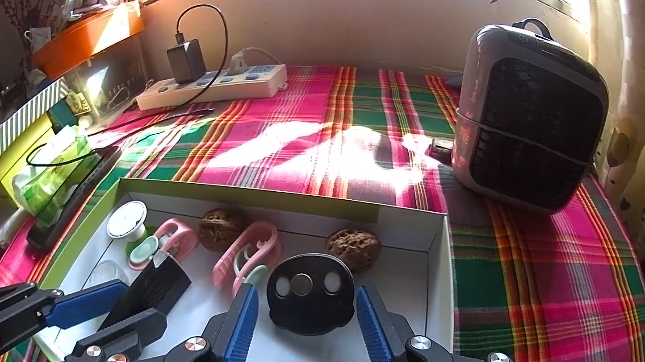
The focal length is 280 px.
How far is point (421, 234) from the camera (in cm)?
14.6
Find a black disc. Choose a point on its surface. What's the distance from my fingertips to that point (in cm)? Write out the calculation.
Where the fingertips would meet: pixel (307, 297), depth: about 12.9 cm
Black disc: pixel (310, 288), depth: about 12.4 cm
Forward = object depth - fingertip depth = 12.4 - 12.9 = -0.5 cm
Right of the fingertips: about 0.2 cm
Down from the fingertips: about -0.6 cm
Total distance = sqrt(forward^2 + right^2 + down^2) = sqrt((-0.5)^2 + 0.2^2 + (-0.6)^2) = 0.8 cm
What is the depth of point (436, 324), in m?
0.114
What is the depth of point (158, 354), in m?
0.128
